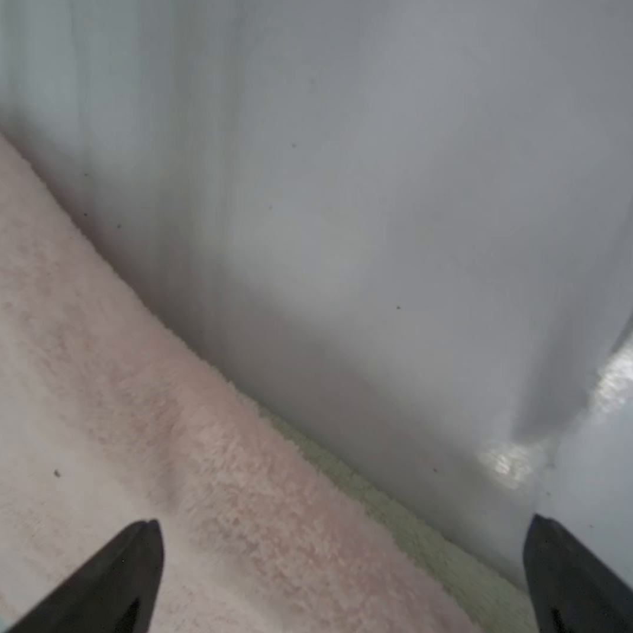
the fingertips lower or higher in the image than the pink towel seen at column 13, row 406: lower
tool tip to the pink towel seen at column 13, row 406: 115mm
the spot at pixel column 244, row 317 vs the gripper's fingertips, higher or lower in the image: higher
